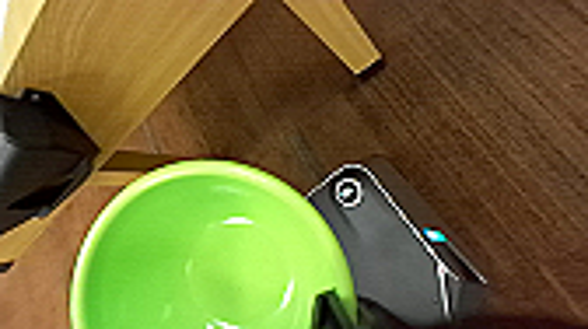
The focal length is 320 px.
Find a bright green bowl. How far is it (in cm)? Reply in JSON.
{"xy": [211, 253], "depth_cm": 16.7}
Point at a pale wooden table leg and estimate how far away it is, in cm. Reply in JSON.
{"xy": [327, 15], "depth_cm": 61.7}
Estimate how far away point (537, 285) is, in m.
0.697
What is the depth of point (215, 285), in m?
0.164
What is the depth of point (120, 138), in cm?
39.6
